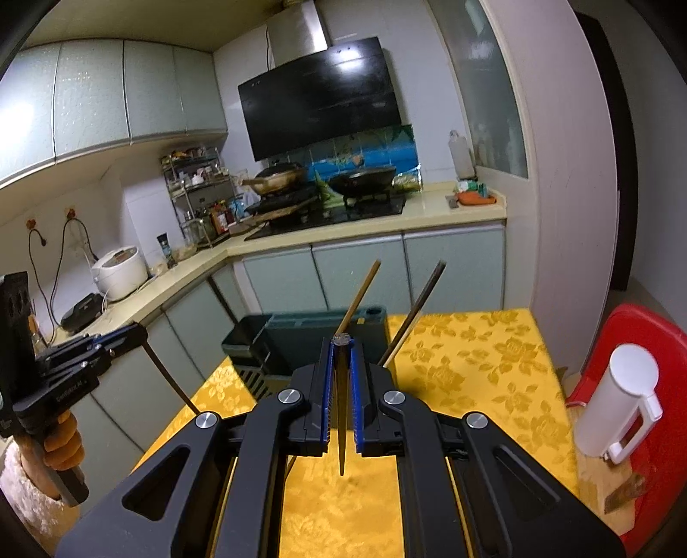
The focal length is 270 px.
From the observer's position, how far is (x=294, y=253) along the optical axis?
1079 mm

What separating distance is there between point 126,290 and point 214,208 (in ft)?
2.394

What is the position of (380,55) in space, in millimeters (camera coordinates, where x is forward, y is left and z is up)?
(952, -184, 1099)

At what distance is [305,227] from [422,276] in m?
0.515

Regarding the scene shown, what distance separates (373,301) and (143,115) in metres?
1.442

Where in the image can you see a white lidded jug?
[620, 400]

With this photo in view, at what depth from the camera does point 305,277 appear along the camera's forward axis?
1.119 meters

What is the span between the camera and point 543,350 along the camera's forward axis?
0.349m

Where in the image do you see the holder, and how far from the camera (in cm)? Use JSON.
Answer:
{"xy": [258, 344], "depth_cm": 31.3}

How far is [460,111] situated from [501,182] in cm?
62.2

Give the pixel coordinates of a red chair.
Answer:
(646, 339)

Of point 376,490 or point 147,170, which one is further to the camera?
point 147,170

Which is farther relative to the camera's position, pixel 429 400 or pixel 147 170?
pixel 147 170

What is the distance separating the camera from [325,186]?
1.482m

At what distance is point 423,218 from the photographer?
87.9 centimetres

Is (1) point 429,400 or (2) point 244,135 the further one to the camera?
(2) point 244,135

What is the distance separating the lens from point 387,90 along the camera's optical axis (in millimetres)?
1042

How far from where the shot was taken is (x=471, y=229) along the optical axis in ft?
2.786

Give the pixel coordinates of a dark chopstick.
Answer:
[342, 430]

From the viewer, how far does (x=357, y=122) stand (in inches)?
45.57

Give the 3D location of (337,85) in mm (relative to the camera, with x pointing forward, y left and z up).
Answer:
(1080, 27, 973)
